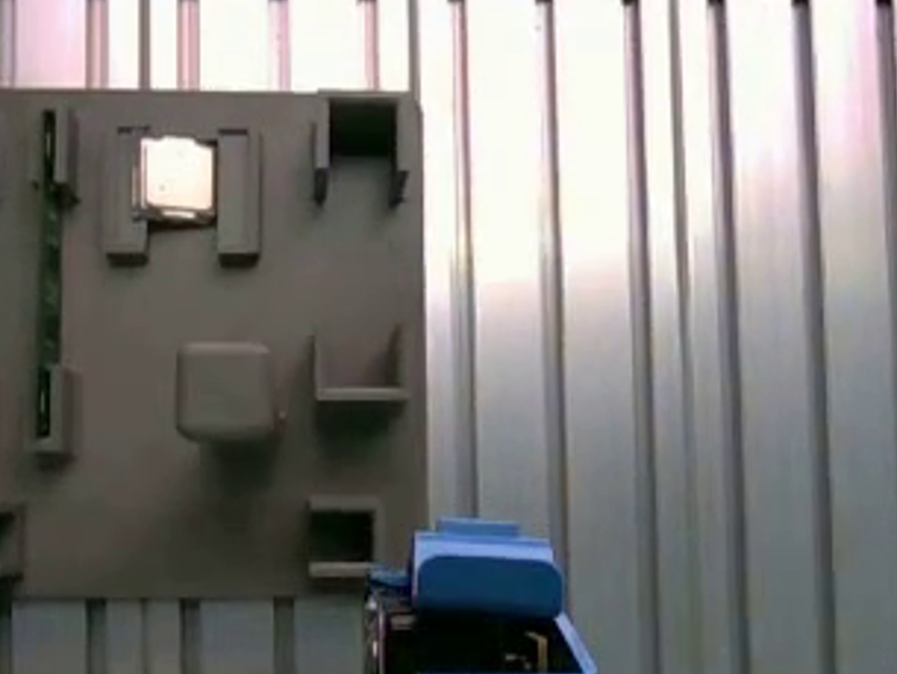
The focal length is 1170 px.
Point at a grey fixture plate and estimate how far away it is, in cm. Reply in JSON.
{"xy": [183, 372], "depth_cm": 35.8}
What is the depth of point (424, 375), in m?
0.504
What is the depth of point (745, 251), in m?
0.519
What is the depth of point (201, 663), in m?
0.494
